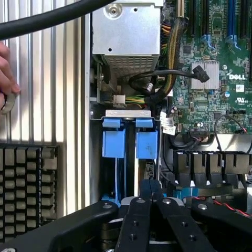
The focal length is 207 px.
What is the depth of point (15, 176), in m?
0.34
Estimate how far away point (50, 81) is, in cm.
36.3
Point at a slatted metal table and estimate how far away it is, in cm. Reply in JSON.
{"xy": [65, 78], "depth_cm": 36.1}
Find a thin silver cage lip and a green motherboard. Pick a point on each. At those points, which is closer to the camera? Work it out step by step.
Thin silver cage lip: at (128, 113), depth ≈ 20.3 cm
Green motherboard: at (228, 68), depth ≈ 33.6 cm
Depths: 20.3 < 33.6
Closer: thin silver cage lip
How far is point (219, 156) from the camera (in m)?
0.27
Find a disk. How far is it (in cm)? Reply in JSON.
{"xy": [114, 143], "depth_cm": 20.5}
